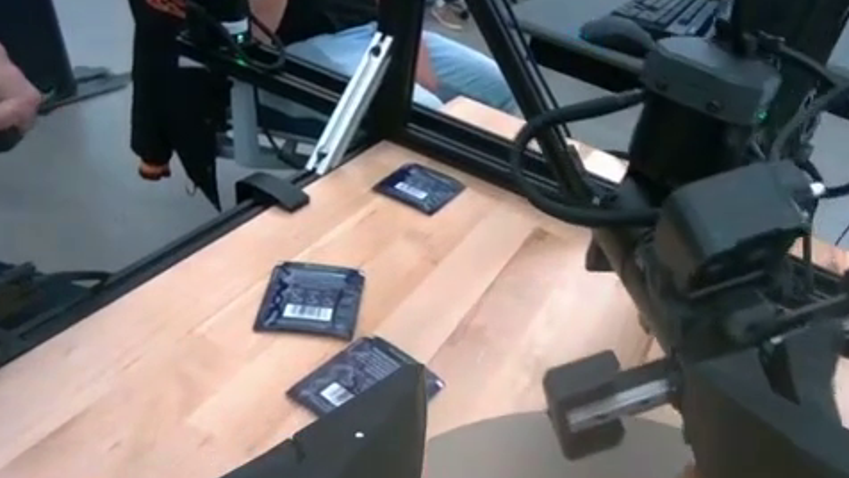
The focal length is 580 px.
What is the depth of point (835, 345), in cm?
23.9
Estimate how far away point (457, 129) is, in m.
0.648
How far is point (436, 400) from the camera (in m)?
0.374
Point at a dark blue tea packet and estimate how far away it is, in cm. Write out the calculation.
Position in the image: (313, 295)
Endpoints: (265, 295), (359, 306)
Size in the image = √((359 − 265)² + (306 − 295)²) = 95 px
Real size ≈ 6.5 cm
Distance from the camera = focal length × real size / size in the image = 580 × 6.5 / 95 = 39.7 cm
